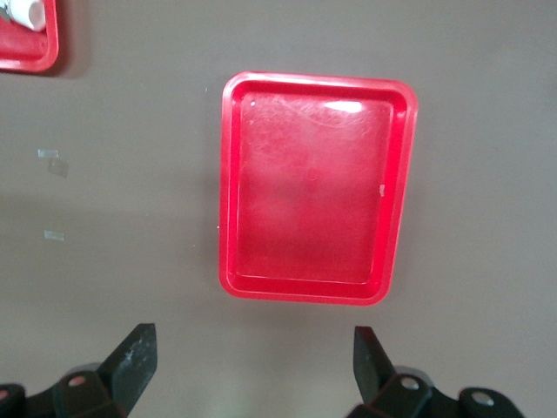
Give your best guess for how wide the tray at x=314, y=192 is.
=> Approx. 0.263 m
